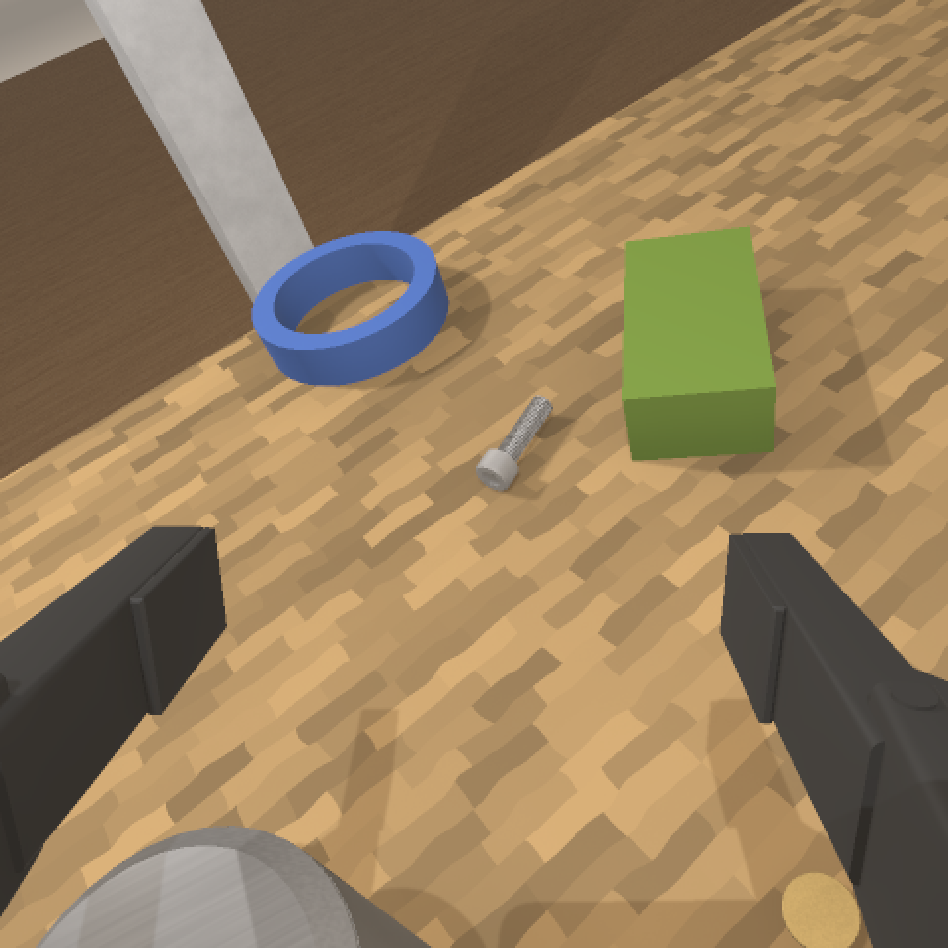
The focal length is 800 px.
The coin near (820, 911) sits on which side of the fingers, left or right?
right
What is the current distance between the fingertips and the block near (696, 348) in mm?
202
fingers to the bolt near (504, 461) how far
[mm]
187
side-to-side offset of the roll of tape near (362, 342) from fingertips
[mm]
72 to the left
